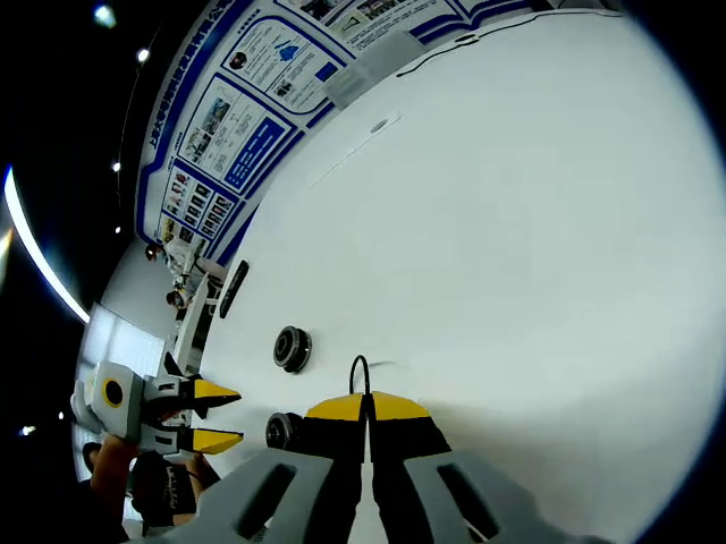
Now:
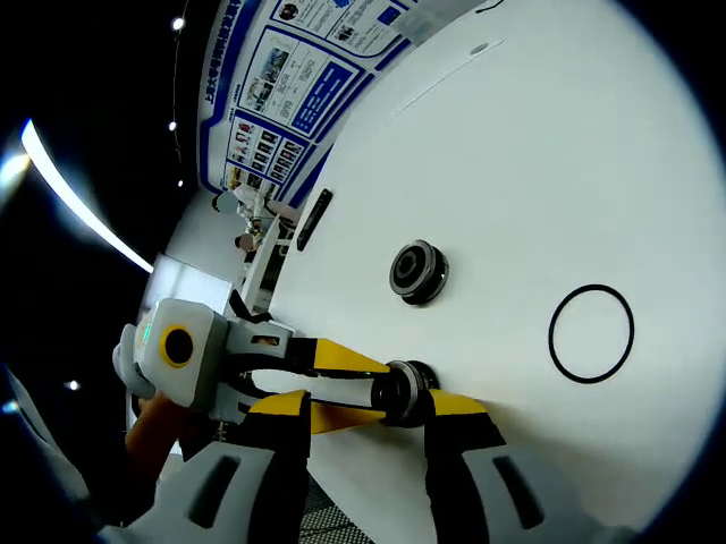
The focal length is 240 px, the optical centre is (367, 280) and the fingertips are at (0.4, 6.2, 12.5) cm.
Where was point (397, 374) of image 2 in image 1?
[277, 422]
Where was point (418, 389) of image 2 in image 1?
[289, 433]
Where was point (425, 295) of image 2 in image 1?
[296, 366]
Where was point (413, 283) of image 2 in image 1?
[285, 358]
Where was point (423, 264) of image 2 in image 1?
[291, 344]
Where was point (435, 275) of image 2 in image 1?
[299, 352]
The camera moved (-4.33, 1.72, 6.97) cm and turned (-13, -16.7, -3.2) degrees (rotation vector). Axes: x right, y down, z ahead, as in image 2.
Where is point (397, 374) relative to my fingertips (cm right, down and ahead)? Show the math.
Same point in image 1: (277, 422)
Lens distortion: too large to triangulate
Estimated depth: about 13.1 cm
Right of the camera: about 1.7 cm
Down from the camera: about 5.4 cm
Offset = (right, down, depth) - fingertips = (1.7, 5.4, 13.1) - (0.4, 6.2, 12.5) = (1.3, -0.8, 0.6) cm
Would the fingertips close on that exact spot? maybe
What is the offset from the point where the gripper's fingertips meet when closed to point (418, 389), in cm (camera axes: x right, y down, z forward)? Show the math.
Same point in image 1: (289, 433)
Lens distortion: too large to triangulate
Estimated depth: about 11.9 cm
Right of the camera: about 2.7 cm
Down from the camera: about 5.9 cm
Offset = (right, down, depth) - fingertips = (2.7, 5.9, 11.9) - (0.4, 6.2, 12.5) = (2.3, -0.3, -0.6) cm
Would the fingertips close on that exact spot? maybe
